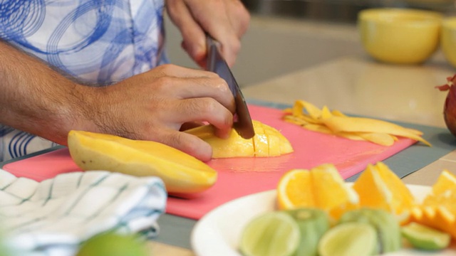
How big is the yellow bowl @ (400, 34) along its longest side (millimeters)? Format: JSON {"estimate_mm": 127}
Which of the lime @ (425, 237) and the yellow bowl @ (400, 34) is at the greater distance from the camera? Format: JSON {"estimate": "yellow bowl"}
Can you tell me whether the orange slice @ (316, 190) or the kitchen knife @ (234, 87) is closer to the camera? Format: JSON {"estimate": "orange slice"}
